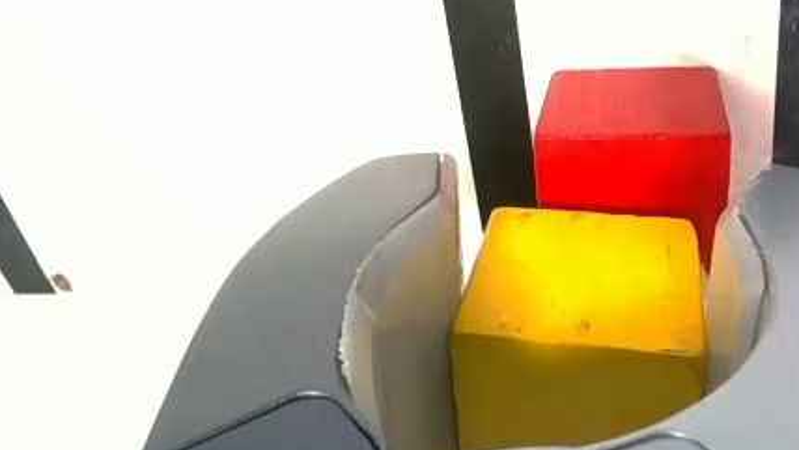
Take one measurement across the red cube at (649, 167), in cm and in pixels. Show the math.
Physical size ~ 3.9 cm
Endpoints: (534, 167), (730, 167)
Size in pixels = 730 - 534 = 196 px
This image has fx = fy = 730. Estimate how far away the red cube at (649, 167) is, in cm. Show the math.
Distance = focal length * physical size / size in pixels = 730 * 3.9 / 196 = 14.5 cm
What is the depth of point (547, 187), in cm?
15.3
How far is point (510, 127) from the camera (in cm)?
19.6
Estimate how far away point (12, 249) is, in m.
0.265
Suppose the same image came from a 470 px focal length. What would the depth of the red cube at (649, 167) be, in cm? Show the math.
Distance = focal length * physical size / size in pixels = 470 * 3.9 / 196 = 9.4 cm
